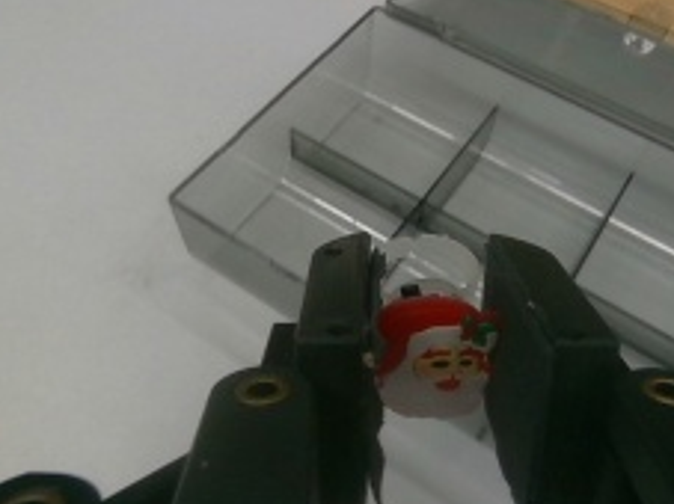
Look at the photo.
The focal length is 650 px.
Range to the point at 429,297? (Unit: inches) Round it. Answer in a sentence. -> In this image, the depth of the point at 429,297 is roughly 4 inches.
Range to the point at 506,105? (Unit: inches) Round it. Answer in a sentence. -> In this image, the depth of the point at 506,105 is roughly 10 inches.
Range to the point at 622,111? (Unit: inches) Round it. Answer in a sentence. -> In this image, the depth of the point at 622,111 is roughly 9 inches.
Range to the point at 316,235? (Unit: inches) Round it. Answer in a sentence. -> In this image, the depth of the point at 316,235 is roughly 10 inches.
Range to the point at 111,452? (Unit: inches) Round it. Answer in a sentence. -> In this image, the depth of the point at 111,452 is roughly 8 inches.
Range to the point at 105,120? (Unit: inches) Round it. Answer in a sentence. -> In this image, the depth of the point at 105,120 is roughly 11 inches.
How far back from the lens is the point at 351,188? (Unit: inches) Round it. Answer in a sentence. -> The range from the camera to the point at 351,188 is 10 inches.
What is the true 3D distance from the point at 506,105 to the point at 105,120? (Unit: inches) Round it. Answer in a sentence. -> Measured point to point, the point at 506,105 and the point at 105,120 are 7 inches apart.
